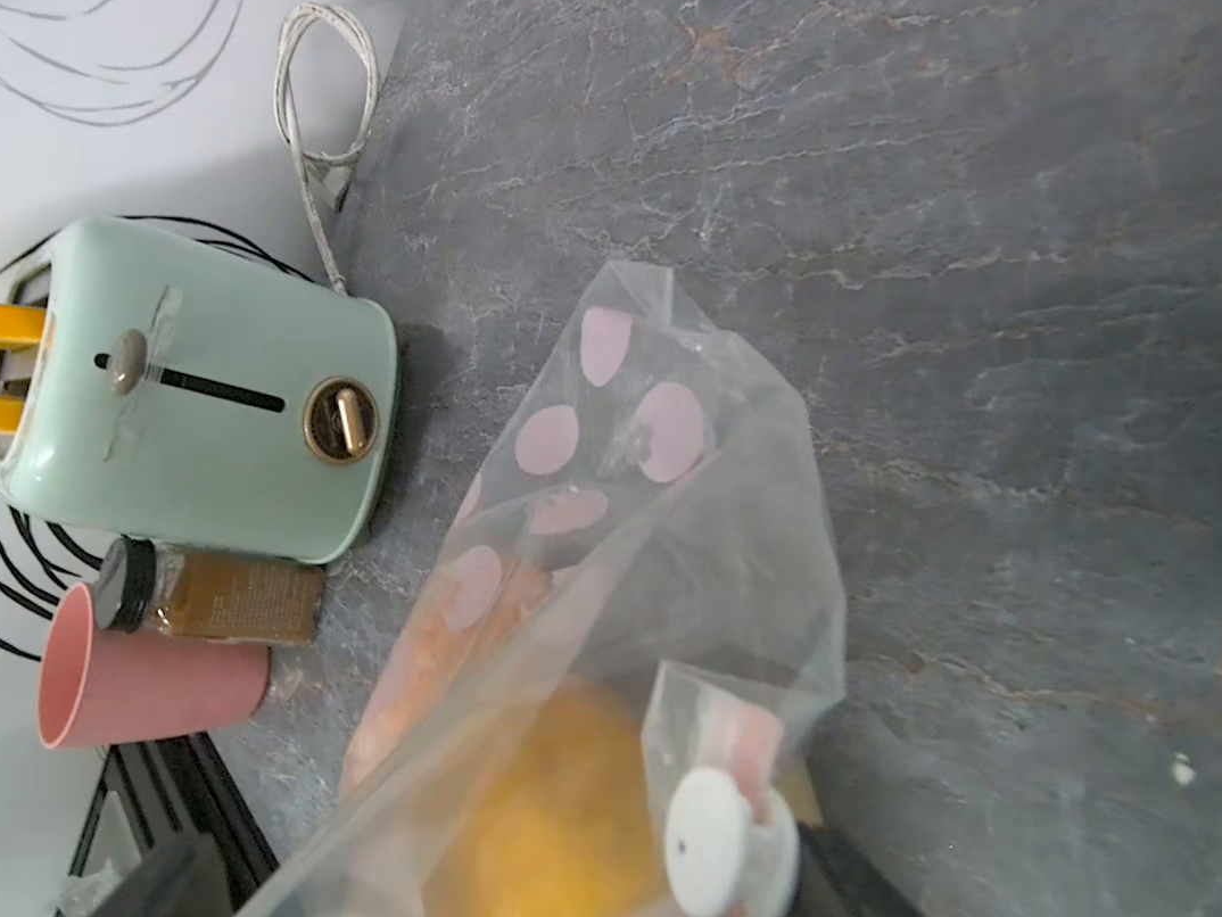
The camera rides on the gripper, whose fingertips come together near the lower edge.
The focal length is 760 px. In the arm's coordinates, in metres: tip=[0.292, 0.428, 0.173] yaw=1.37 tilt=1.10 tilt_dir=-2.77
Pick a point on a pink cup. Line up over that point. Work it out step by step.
Pink cup: pixel (140, 688)
Spot straight below the gripper: (951, 815)
Offset right in the image ≈ -0.341 m
Offset up in the image ≈ 0.042 m
Image right, in the arm's axes = (cos(yaw), sin(yaw)) = (cos(1.37), sin(1.37)) = (0.199, 0.980)
Image up, in the arm's axes = (-sin(yaw), cos(yaw)) = (-0.980, 0.199)
Move = offset right * image right + offset up * image up = -0.341 * (0.199, 0.980) + 0.042 * (-0.980, 0.199) = (-0.109, -0.326) m
Target = tip + move = (0.292, 0.428) + (-0.109, -0.326) = (0.183, 0.102) m
Length of the move = sqrt((-0.109)^2 + (-0.326)^2) = 0.344 m
Lined up before the move (within 0.02 m)? 0.344 >= 0.02, so no
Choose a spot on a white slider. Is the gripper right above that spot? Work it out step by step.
White slider: pixel (712, 845)
Spot straight below the gripper: (951, 815)
Offset right in the image ≈ 0.024 m (measured parallel to the ground, though from here the point appears left of the landing spot)
Offset up in the image ≈ 0.004 m
Image right, in the arm's axes = (cos(yaw), sin(yaw)) = (cos(1.37), sin(1.37)) = (0.199, 0.980)
Image up, in the arm's axes = (-sin(yaw), cos(yaw)) = (-0.980, 0.199)
Move = offset right * image right + offset up * image up = 0.024 * (0.199, 0.980) + 0.004 * (-0.980, 0.199) = (0.001, 0.024) m
Target = tip + move = (0.292, 0.428) + (0.001, 0.024) = (0.293, 0.452) m
Length of the move = sqrt(0.001^2 + 0.024^2) = 0.024 m
Lined up (within 0.02 m)? 0.024 >= 0.02, so no
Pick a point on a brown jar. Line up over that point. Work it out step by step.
Brown jar: pixel (221, 596)
Spot straight below the gripper: (951, 815)
Offset right in the image ≈ -0.300 m
Offset up in the image ≈ 0.082 m
Image right, in the arm's axes = (cos(yaw), sin(yaw)) = (cos(1.37), sin(1.37)) = (0.199, 0.980)
Image up, in the arm's axes = (-sin(yaw), cos(yaw)) = (-0.980, 0.199)
Move = offset right * image right + offset up * image up = -0.300 * (0.199, 0.980) + 0.082 * (-0.980, 0.199) = (-0.140, -0.278) m
Target = tip + move = (0.292, 0.428) + (-0.140, -0.278) = (0.152, 0.150) m
Length of the move = sqrt((-0.140)^2 + (-0.278)^2) = 0.311 m
Lined up before the move (within 0.02 m)? 0.311 >= 0.02, so no
